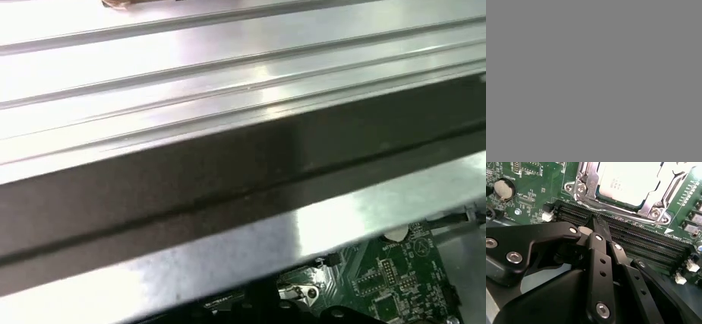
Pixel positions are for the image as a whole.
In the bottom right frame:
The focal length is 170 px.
Question: From where this photo was taken, how far away is the point at (563,243)? [meters] Leave out the unit.
Answer: 0.105

Question: Could you estimate how far the cpu at (630,170) is from the camera? [meters] Leave out the unit.
Answer: 0.137

Question: The point at (540,258) or the point at (547,164): which one is farther away from the camera?
Answer: point at (547,164)

